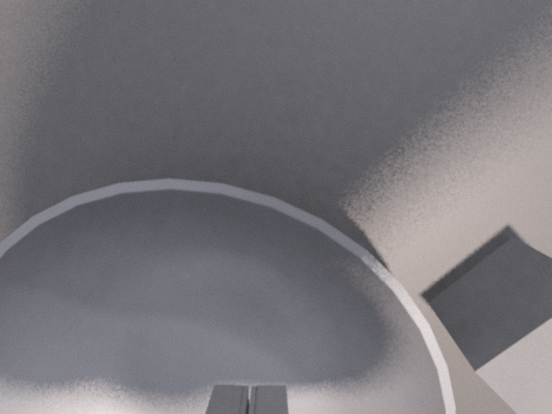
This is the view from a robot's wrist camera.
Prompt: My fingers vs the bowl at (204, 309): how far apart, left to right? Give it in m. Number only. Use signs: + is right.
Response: -0.022

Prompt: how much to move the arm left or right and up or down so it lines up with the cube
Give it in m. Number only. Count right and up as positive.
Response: [0.079, 0.029]

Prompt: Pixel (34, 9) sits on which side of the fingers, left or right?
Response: left

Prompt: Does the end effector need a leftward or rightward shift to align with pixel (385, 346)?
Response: right

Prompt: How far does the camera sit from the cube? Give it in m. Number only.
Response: 0.108

